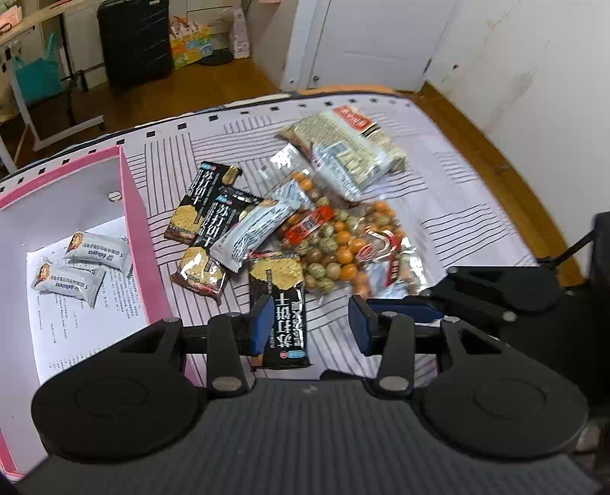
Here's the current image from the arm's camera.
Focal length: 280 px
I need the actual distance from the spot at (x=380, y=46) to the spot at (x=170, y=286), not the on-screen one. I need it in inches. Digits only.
60.3
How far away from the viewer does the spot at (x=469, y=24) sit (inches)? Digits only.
43.1
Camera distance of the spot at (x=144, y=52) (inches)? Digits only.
40.1
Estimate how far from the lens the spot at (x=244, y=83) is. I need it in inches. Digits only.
51.0
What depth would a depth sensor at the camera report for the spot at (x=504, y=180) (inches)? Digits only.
51.8
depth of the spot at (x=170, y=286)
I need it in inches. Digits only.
11.1
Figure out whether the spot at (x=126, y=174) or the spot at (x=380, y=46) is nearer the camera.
spot at (x=126, y=174)
